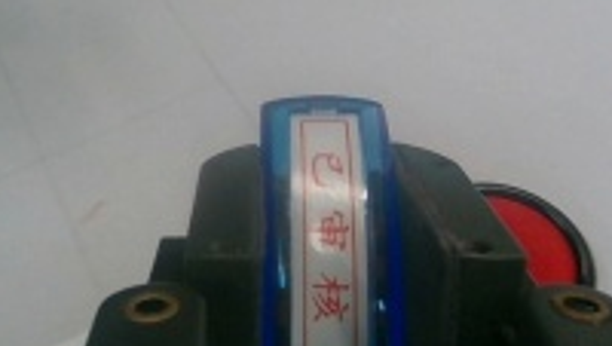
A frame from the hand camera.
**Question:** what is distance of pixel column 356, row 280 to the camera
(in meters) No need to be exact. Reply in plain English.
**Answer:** The depth of pixel column 356, row 280 is 0.09m.

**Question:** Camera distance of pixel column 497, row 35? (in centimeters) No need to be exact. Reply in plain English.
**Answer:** Looking through the camera, pixel column 497, row 35 is about 33cm away.

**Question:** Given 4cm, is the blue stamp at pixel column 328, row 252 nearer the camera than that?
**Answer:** no

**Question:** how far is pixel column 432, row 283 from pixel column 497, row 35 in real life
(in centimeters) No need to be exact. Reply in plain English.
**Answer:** The actual distance between pixel column 497, row 35 and pixel column 432, row 283 is close to 28cm.

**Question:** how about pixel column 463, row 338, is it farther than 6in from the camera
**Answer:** no

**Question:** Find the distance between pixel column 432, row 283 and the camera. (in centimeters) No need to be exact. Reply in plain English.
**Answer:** In this image, the depth of pixel column 432, row 283 is roughly 8cm.

